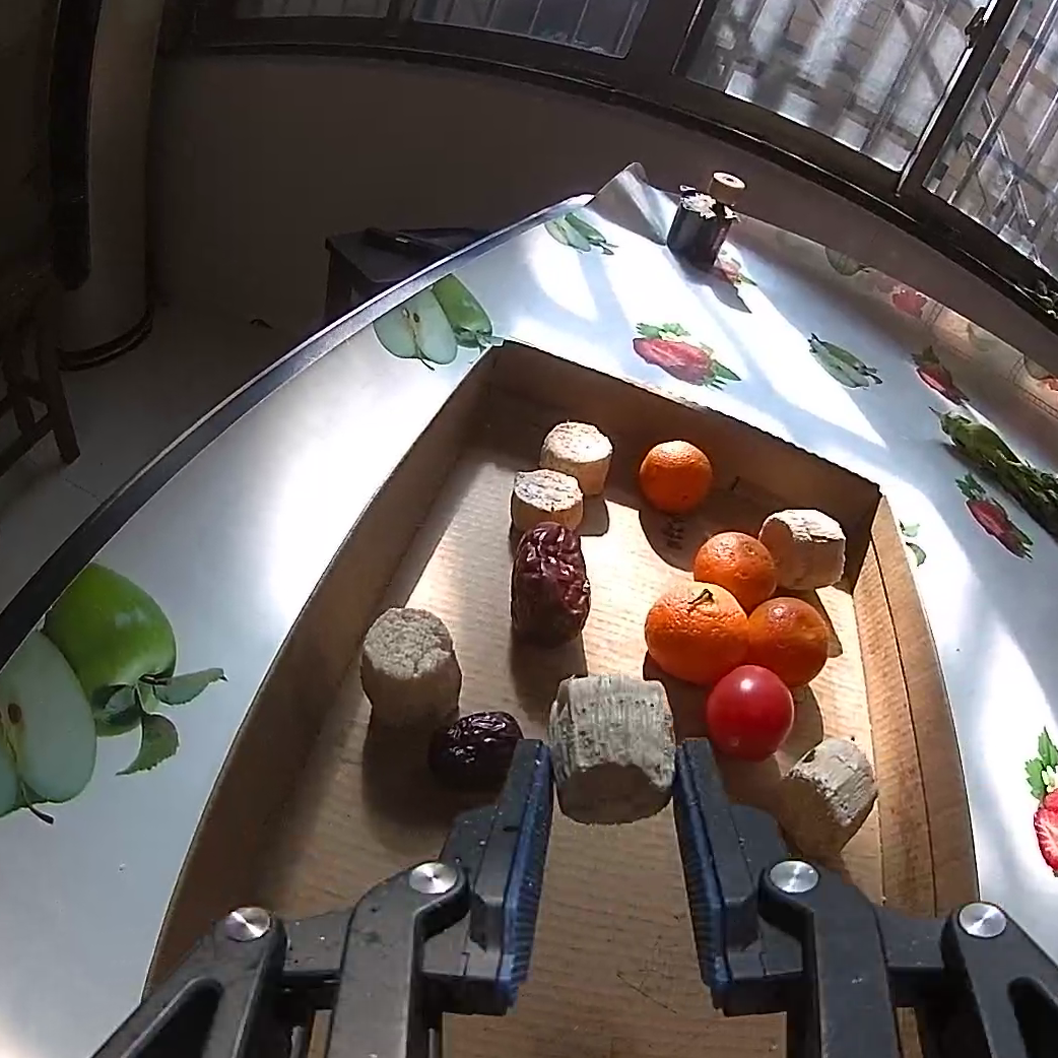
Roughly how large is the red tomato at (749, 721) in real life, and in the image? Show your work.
Actual size ≈ 3.0 cm
Endpoints: (749, 665), (749, 758)
Size in the image = 758 - 665 = 93 px
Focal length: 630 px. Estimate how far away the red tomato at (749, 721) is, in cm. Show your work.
Distance = focal length · actual size / size in the image = 630 · 3.0 / 93 = 20.3 cm
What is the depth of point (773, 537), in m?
0.258
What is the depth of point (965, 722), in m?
0.257
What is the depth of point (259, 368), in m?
1.402
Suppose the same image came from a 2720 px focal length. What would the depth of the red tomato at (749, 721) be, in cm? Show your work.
Distance = focal length · actual size / size in the image = 2720 · 3.0 / 93 = 87.7 cm
